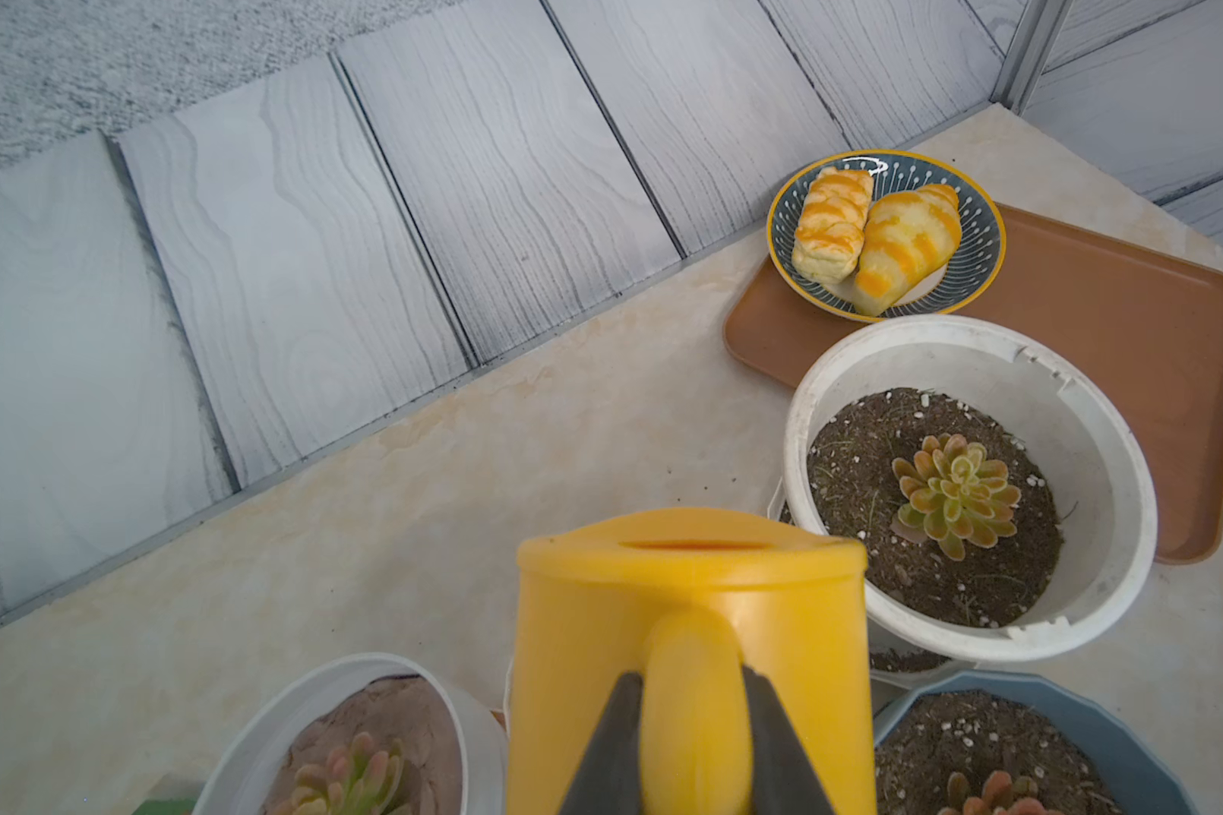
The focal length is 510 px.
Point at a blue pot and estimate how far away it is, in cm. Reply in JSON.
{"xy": [1148, 794], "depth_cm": 20.3}
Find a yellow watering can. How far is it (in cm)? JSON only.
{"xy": [693, 708], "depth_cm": 6.3}
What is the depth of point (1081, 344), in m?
0.425
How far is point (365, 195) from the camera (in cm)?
35.6
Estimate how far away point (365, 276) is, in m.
0.387
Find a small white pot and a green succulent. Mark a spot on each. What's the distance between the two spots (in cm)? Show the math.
Small white pot: pixel (961, 357), depth: about 28.8 cm
Green succulent: pixel (961, 502), depth: about 26.4 cm
Gap across the image: about 7.3 cm
Depth gap = 28.8 - 26.4 = 2.4 cm
Total distance = sqrt(gap across the image^2 + depth gap^2) = sqrt(7.3^2 + 2.4^2) = 7.7 cm
